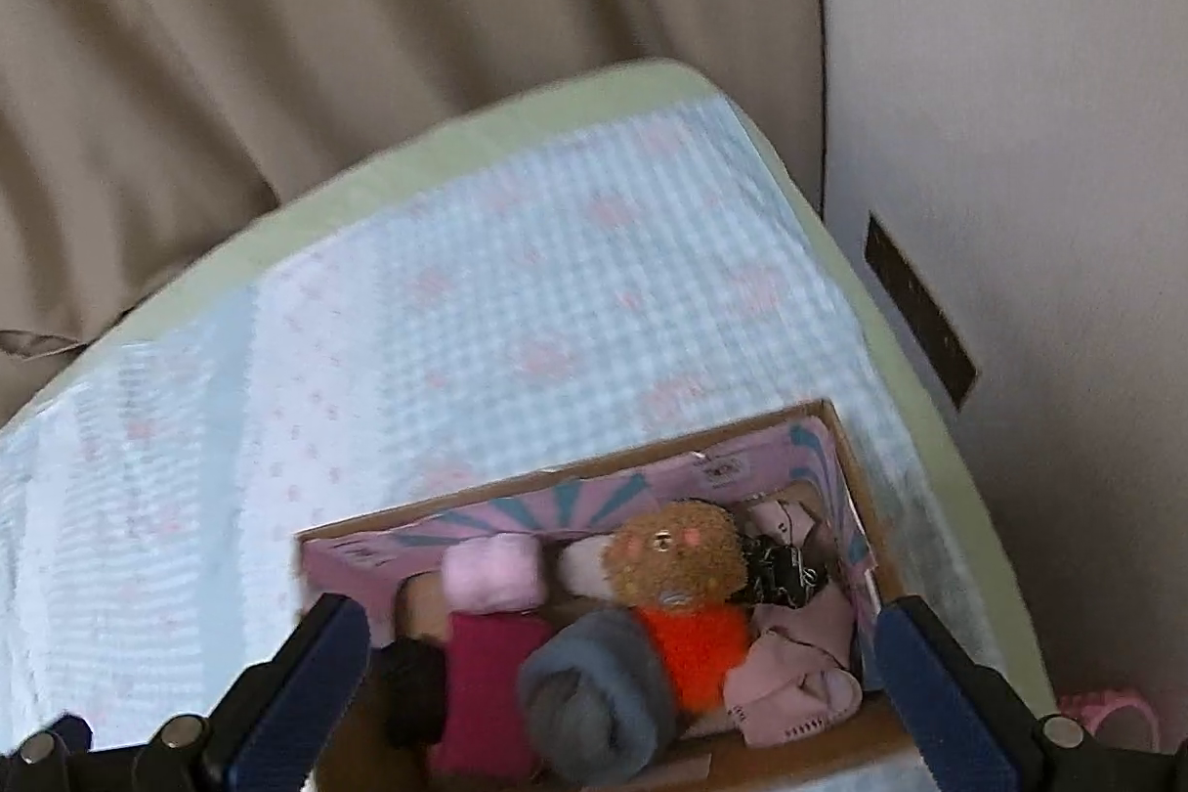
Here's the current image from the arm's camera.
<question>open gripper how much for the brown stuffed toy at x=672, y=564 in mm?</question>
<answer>58 millimeters</answer>
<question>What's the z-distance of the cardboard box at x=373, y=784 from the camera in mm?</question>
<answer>288 millimeters</answer>
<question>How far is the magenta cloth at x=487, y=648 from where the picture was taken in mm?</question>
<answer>318 millimeters</answer>
